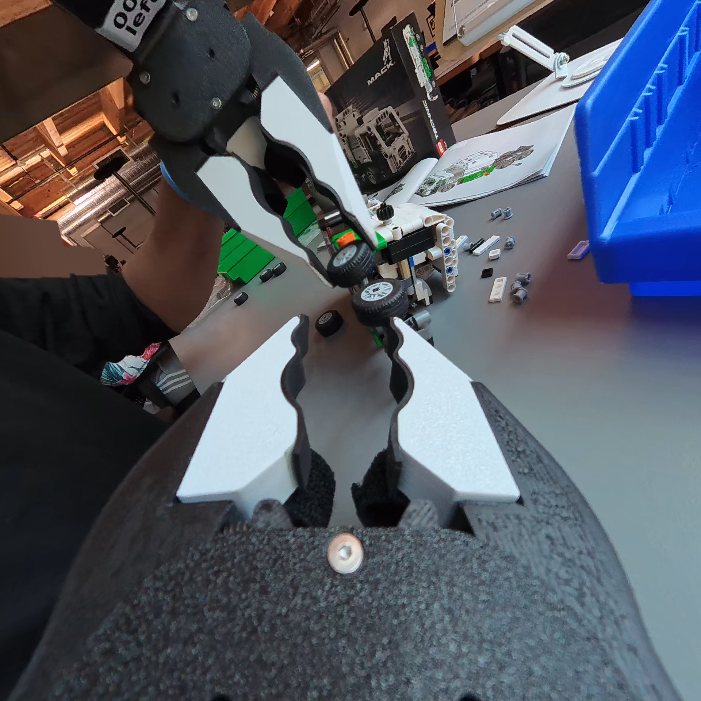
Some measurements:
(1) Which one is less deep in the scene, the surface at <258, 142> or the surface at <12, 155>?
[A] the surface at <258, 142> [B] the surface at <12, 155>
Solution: A
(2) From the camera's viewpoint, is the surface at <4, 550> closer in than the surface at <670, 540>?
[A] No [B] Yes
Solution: A
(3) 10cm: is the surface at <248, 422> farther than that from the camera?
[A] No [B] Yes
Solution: A
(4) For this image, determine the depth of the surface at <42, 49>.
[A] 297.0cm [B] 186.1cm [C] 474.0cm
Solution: A
